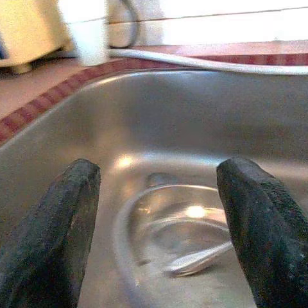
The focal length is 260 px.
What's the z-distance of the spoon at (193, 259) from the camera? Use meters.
Its depth is about 0.246 meters.
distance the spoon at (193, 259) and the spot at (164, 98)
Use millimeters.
The distance is about 193 millimeters.
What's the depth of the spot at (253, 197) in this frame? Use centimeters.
Depth: 7.4 centimeters.
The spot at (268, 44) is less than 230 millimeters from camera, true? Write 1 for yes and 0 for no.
0
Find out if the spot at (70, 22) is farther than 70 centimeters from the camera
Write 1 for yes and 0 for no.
0
